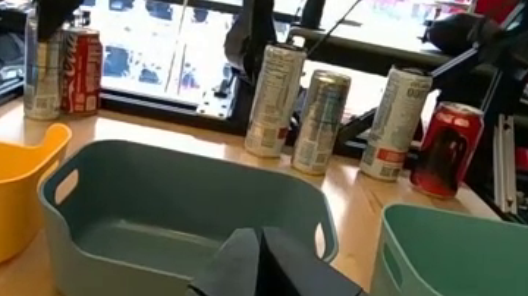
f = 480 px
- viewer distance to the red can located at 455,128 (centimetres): 63.2
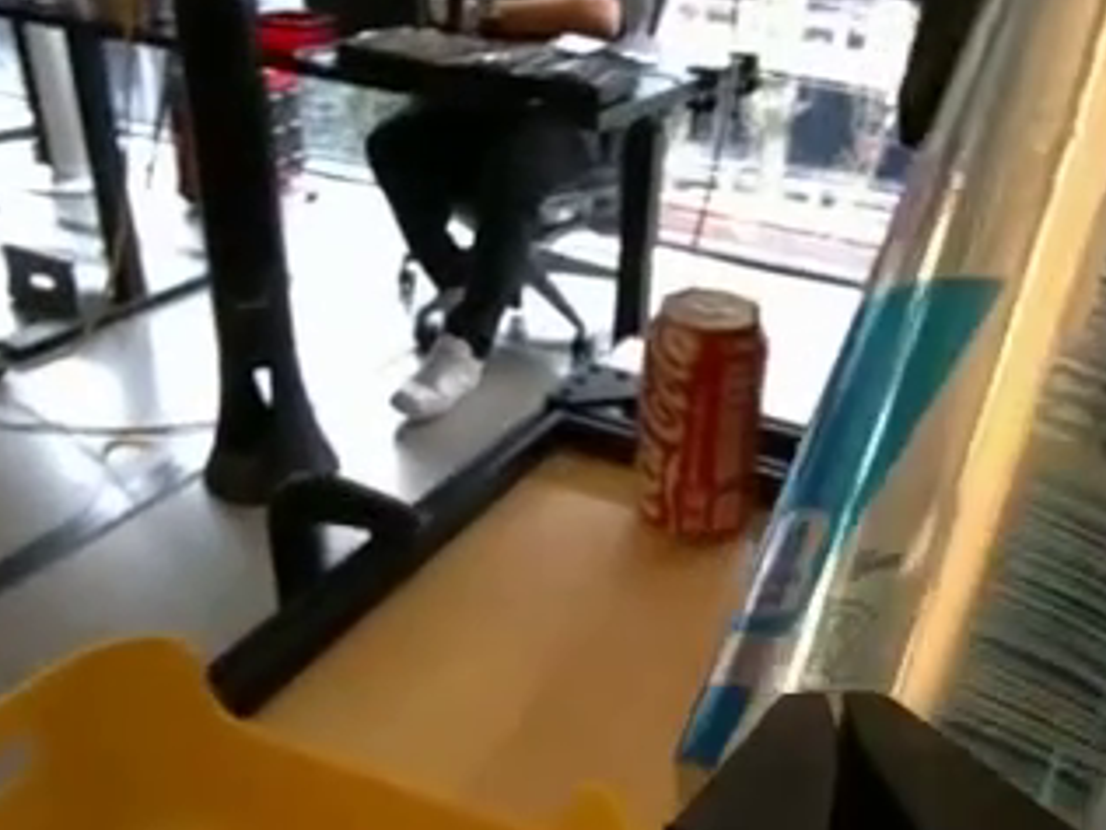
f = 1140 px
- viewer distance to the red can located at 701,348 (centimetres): 56.5
